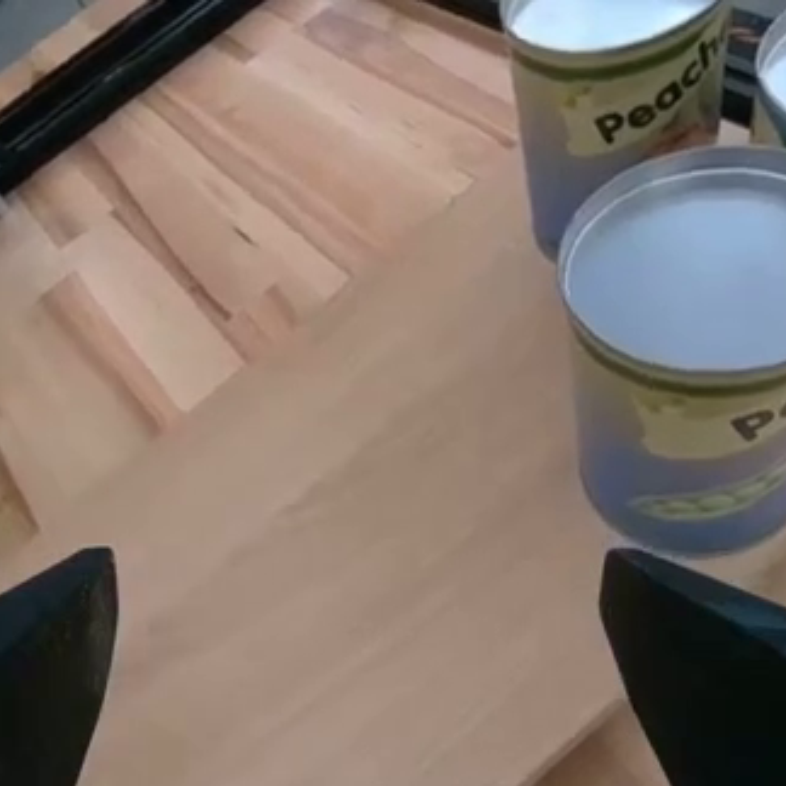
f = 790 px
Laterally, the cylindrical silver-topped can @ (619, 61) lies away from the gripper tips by 8.4 centimetres right.
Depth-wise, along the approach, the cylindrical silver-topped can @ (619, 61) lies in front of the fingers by 15.6 centimetres.
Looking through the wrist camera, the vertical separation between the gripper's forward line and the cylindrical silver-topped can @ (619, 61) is 7.9 centimetres up.
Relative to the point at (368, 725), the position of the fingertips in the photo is higher.
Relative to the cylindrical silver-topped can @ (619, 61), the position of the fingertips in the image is lower.
